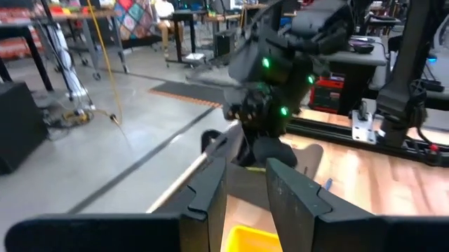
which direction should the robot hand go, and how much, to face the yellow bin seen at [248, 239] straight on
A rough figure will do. You'd go 2cm to the right and 19cm down.
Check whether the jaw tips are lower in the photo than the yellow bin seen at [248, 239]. No.
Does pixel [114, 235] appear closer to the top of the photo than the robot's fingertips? No.
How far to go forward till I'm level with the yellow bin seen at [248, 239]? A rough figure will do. I'd say 14cm.
